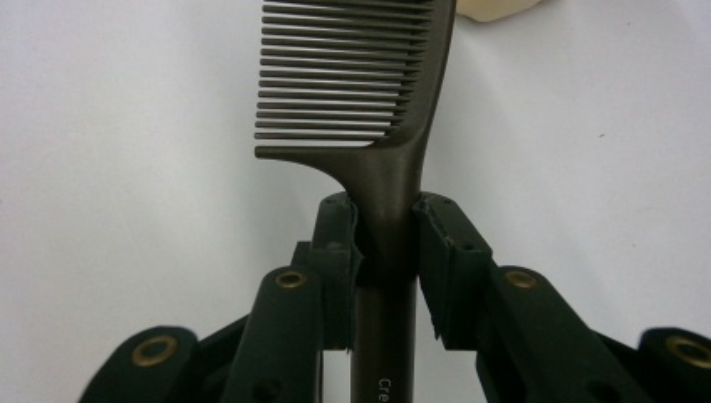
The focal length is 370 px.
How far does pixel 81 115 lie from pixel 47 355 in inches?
4.03

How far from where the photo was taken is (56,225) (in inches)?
6.08

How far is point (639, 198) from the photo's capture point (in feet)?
0.61

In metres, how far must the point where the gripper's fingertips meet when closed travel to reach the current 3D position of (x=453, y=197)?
0.07

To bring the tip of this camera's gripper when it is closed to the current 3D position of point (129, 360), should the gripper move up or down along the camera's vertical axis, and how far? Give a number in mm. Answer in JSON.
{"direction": "down", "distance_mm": 17}

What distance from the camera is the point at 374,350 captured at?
0.09 meters

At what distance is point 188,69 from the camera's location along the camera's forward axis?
17.1 centimetres

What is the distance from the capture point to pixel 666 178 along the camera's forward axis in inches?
7.46

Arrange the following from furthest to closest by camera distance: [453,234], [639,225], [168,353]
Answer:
1. [639,225]
2. [453,234]
3. [168,353]

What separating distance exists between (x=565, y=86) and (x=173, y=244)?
0.21 m

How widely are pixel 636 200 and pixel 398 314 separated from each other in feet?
0.54

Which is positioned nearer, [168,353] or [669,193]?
[168,353]

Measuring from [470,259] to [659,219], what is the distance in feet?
0.58

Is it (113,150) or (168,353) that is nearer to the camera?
(168,353)

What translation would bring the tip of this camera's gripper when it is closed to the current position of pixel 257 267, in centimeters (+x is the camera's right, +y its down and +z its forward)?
(-5.2, 2.3, 4.8)

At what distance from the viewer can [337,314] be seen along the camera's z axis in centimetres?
7.3

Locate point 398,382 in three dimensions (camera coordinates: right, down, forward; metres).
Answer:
(0.011, 0.046, 0.093)

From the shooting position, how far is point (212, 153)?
6.56 inches

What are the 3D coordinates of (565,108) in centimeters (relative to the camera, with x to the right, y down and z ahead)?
(11.0, -4.8, 19.0)

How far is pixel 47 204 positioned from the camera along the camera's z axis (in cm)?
15.5

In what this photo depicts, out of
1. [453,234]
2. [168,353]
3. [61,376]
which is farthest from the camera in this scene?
[61,376]

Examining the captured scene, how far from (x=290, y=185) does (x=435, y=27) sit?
0.324 feet

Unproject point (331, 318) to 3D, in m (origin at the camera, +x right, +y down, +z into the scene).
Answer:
(-0.005, 0.023, 0.073)

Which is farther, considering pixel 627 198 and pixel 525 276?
pixel 627 198

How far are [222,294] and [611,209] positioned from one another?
19.3 centimetres

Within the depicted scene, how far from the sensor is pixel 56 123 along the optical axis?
161 mm

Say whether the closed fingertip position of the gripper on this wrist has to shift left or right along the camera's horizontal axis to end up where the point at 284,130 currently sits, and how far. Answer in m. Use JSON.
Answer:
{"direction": "left", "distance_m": 0.027}
